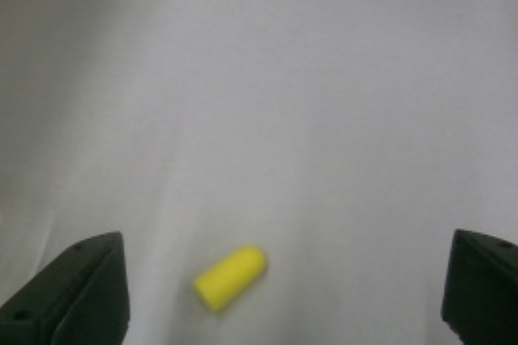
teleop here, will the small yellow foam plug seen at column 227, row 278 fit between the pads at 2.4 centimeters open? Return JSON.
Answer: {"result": true}
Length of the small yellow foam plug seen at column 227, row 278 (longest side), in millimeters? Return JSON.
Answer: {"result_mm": 24}
